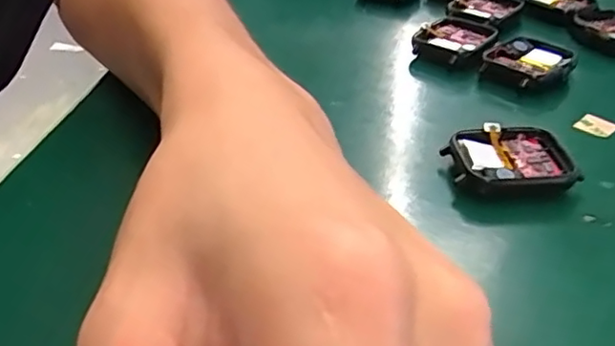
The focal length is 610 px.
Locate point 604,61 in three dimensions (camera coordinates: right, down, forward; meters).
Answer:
(0.163, -0.061, 0.339)

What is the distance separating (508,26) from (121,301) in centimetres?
30.9

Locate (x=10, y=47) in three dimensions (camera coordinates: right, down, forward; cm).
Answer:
(-15.1, -6.4, 31.2)

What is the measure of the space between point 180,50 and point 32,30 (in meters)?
0.160

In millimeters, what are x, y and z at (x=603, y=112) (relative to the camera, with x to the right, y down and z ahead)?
(138, -28, 287)

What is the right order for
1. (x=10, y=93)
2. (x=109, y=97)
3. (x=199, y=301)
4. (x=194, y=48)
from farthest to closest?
1. (x=10, y=93)
2. (x=109, y=97)
3. (x=194, y=48)
4. (x=199, y=301)

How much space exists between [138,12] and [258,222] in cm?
15.3

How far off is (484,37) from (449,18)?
0.111 ft

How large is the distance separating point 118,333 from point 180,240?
0.021 meters

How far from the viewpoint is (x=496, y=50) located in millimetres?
321

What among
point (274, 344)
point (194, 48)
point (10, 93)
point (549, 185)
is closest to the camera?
point (274, 344)

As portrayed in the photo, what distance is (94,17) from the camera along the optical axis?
0.930ft

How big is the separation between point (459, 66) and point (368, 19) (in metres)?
0.094

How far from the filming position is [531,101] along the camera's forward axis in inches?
11.89

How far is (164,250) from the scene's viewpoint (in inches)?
4.83

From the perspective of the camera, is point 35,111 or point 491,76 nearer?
point 491,76

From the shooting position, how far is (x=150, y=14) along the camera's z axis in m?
0.226

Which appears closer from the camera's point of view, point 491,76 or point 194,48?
point 194,48

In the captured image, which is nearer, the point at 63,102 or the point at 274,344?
the point at 274,344

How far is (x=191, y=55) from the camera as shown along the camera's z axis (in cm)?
19.2

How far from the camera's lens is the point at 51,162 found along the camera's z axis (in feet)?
0.876

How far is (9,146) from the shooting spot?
1686 mm

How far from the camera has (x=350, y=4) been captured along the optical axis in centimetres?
40.8
